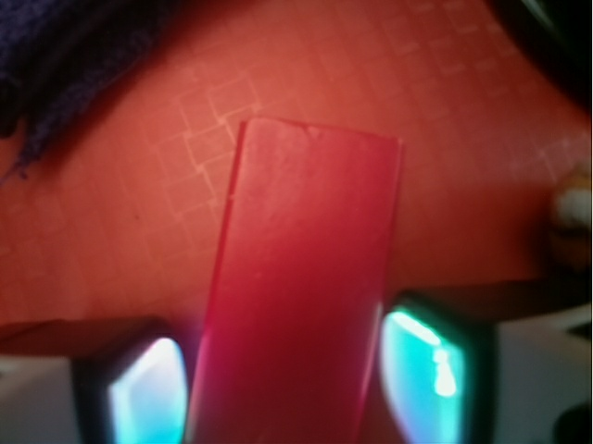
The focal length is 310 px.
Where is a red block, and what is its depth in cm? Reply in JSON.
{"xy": [297, 286], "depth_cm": 5.1}
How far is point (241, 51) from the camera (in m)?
0.068
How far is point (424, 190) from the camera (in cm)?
6.5
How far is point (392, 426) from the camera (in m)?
0.063
